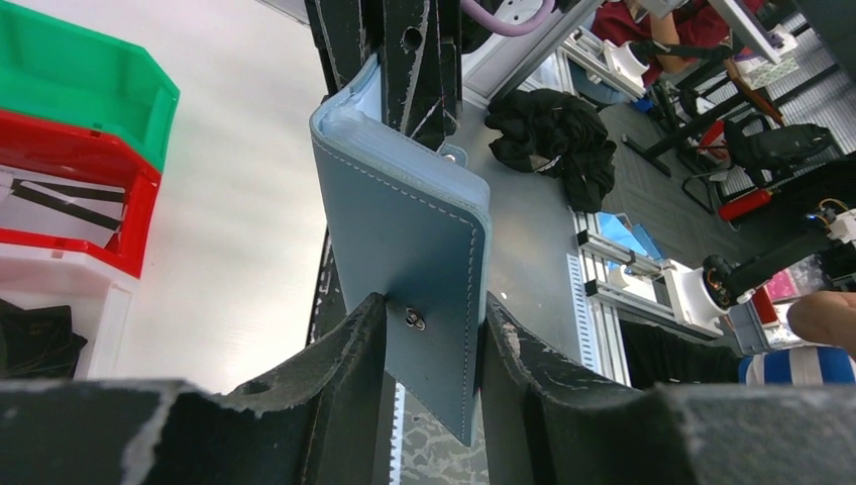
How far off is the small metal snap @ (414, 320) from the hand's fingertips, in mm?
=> ~10mm
